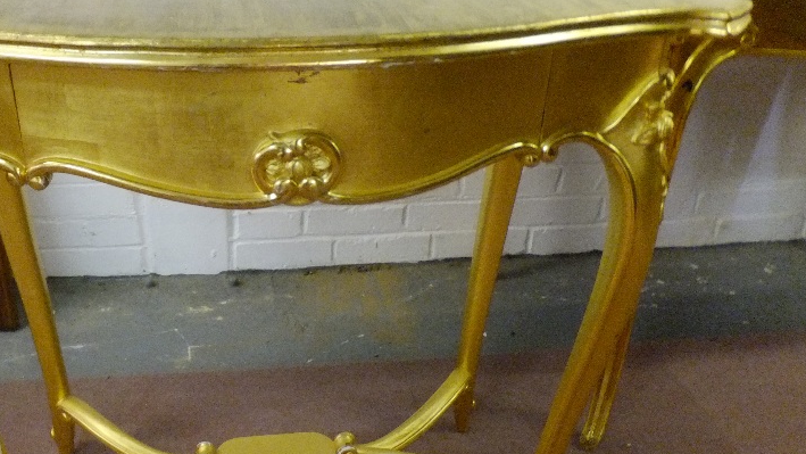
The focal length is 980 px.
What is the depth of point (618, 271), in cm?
101.8
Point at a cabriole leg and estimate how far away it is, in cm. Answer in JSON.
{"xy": [33, 297], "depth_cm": 132.9}
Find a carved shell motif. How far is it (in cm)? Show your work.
Position in the image: (297, 167)
Edge pixels: (254, 175), (340, 158)
Size in the image = √((340 - 254)² + (175 - 158)²) = 88 px
Physical size ≈ 7.7 cm
Depth = focal length · physical size / size in the image = 980 · 7.7 / 88 = 85.8 cm
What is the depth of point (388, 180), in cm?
88.3
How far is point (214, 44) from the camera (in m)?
0.776
